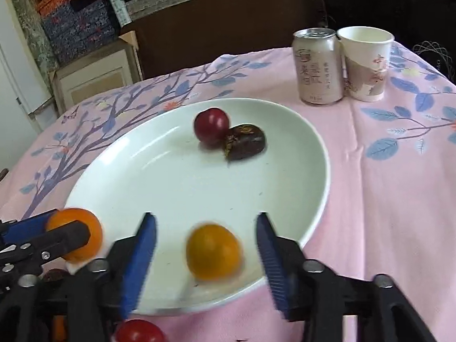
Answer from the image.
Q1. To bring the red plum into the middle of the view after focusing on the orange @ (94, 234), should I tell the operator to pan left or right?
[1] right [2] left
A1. [1]

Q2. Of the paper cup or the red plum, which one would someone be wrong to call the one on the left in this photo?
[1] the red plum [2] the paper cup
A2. [2]

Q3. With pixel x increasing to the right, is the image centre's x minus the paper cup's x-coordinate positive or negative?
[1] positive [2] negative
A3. [2]

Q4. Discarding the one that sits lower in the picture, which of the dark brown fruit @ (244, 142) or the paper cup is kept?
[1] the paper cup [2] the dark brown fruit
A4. [1]

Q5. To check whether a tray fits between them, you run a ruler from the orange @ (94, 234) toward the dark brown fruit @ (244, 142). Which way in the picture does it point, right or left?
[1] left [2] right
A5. [2]

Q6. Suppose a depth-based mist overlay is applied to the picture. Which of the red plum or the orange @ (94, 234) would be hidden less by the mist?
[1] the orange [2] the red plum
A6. [1]

